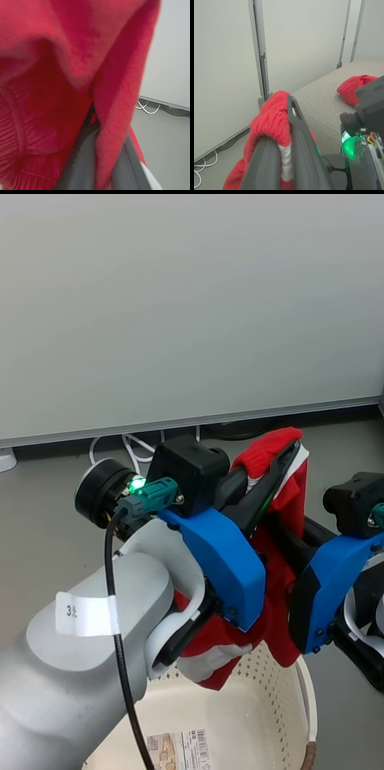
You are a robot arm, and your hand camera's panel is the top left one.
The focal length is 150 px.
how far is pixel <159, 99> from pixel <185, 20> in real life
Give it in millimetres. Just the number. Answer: 364
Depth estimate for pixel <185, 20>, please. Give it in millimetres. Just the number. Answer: 481
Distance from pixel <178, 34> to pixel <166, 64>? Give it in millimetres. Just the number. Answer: 124
